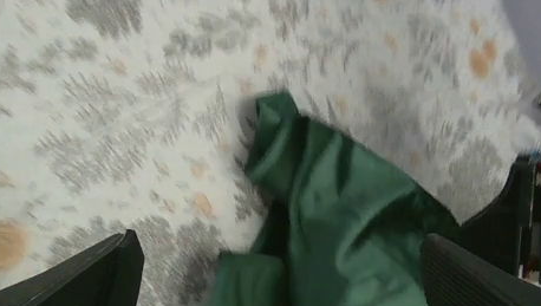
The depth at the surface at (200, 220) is 39.1cm.
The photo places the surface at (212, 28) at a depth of 43.9cm.
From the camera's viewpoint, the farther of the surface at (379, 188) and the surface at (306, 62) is the surface at (306, 62).
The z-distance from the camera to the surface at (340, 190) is 40.7cm.
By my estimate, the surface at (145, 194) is 37.3cm from the camera.
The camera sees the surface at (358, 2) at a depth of 54.9cm.
